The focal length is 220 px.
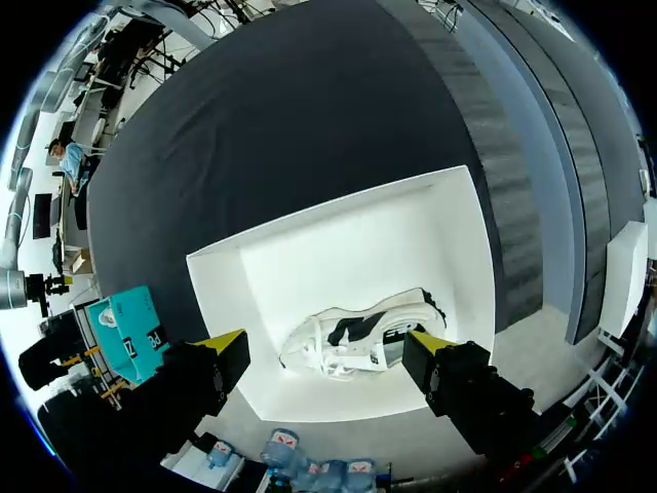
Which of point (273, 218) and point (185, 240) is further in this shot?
point (185, 240)

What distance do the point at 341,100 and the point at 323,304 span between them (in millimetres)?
380

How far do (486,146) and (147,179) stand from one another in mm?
837

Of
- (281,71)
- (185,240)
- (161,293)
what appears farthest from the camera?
(161,293)

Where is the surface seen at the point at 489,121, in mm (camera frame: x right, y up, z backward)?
(320, 256, -278)

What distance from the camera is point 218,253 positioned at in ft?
1.100

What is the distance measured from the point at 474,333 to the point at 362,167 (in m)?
0.321

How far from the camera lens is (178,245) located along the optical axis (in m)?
0.437

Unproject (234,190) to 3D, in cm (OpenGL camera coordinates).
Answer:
(-18.2, 12.1, -39.0)

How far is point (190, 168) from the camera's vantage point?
1.335 ft

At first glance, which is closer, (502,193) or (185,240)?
(502,193)

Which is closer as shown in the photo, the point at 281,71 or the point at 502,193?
the point at 502,193

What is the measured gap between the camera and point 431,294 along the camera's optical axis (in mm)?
342

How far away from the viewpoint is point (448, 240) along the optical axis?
1.038ft

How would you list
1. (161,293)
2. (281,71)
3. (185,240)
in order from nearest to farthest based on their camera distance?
(281,71) < (185,240) < (161,293)

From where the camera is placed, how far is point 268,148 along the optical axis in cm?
36.8

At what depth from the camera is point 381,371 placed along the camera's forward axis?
0.265 m

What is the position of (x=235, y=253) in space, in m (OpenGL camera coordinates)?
(-0.172, -0.003, -0.385)

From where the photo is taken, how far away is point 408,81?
300 mm

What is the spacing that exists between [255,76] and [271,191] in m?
0.296

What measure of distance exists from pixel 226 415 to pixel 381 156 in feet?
8.158

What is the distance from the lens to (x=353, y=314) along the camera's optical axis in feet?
1.173

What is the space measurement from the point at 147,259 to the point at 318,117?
59.0 cm
